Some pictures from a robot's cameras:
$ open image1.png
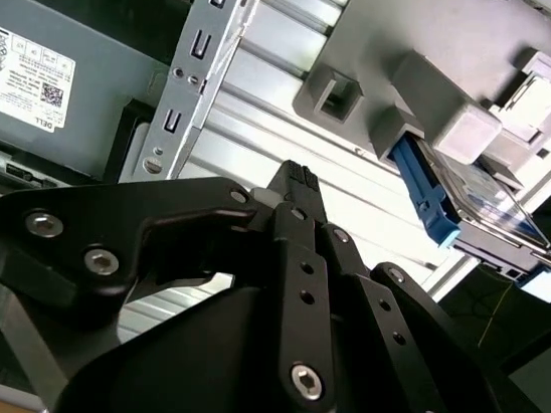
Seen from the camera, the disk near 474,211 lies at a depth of 24.6 centimetres.
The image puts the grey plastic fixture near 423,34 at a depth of 31.6 centimetres.
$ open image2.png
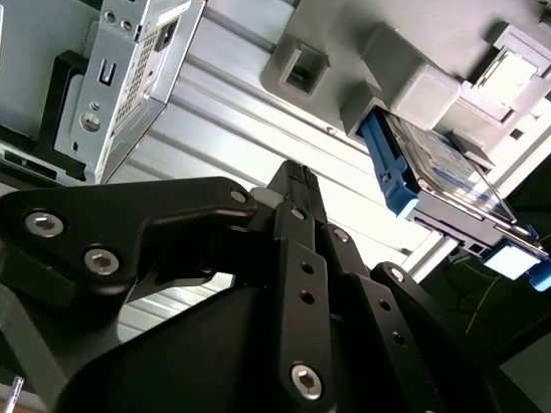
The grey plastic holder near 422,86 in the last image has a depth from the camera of 19.9 centimetres.
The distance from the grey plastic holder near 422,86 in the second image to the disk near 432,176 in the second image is 6.3 centimetres.
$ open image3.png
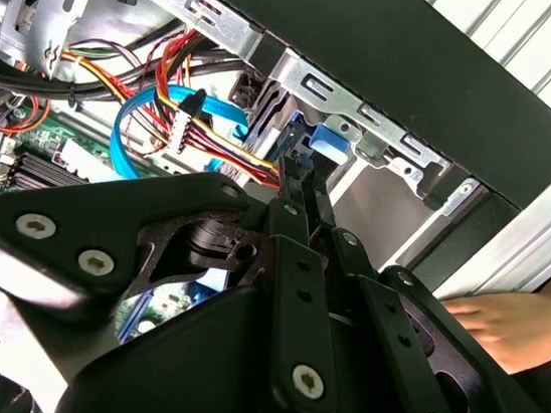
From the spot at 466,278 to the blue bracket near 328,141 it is 32.7 centimetres.
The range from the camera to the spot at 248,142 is 22.2 centimetres.
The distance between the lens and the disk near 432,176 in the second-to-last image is 24.1 centimetres.
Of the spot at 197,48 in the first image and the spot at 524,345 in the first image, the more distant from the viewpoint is the spot at 524,345 in the first image.
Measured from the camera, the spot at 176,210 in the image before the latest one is 9.5 centimetres away.
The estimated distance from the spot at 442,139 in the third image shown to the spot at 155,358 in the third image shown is 13.1 centimetres.
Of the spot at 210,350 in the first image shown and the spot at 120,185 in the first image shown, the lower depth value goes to the spot at 210,350 in the first image shown.
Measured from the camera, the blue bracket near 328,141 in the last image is 16.2 centimetres away.
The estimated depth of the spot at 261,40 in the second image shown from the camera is 32.8 centimetres.
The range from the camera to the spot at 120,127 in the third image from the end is 19.1 centimetres.
